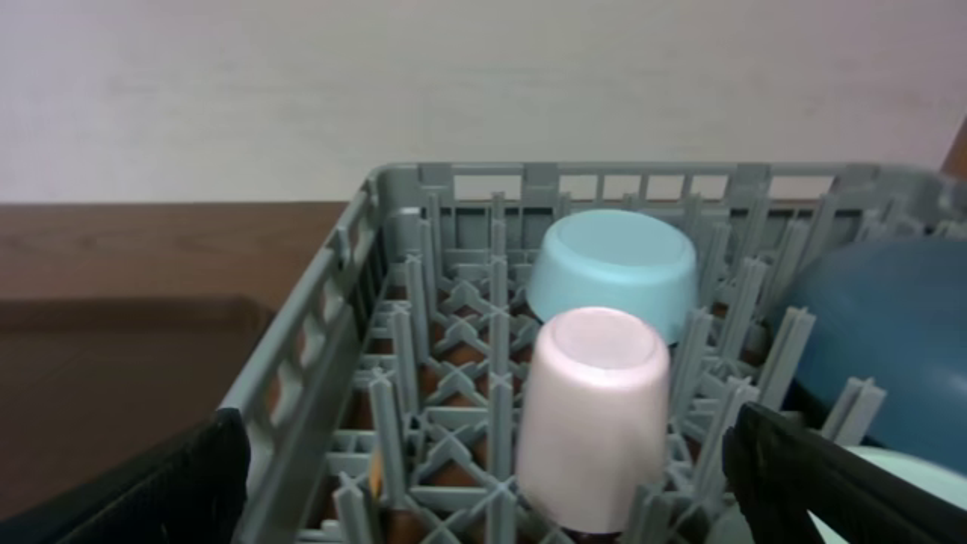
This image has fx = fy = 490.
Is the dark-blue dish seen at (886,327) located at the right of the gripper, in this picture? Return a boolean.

True

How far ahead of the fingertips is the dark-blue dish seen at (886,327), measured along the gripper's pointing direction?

0.14m or so.

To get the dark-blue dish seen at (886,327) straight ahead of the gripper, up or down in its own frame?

Go down.

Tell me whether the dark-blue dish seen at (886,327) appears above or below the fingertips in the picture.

The dark-blue dish seen at (886,327) appears above the fingertips in the picture.

